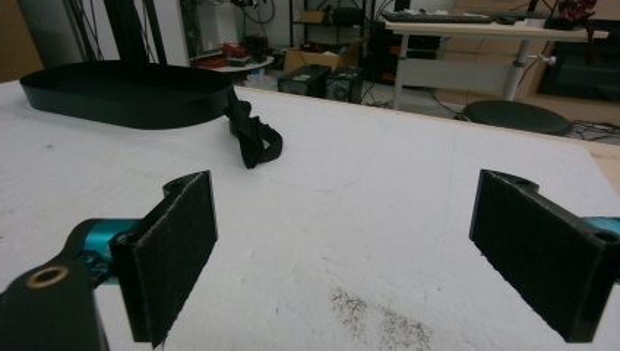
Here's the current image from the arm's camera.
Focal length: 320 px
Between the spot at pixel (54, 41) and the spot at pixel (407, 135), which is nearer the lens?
spot at pixel (407, 135)

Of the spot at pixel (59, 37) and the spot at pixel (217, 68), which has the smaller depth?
spot at pixel (59, 37)

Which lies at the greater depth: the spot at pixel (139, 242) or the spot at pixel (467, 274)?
spot at pixel (467, 274)

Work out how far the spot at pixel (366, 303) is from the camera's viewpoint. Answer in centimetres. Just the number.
16.5

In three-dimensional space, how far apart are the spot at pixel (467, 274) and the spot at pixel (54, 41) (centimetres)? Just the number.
253.7

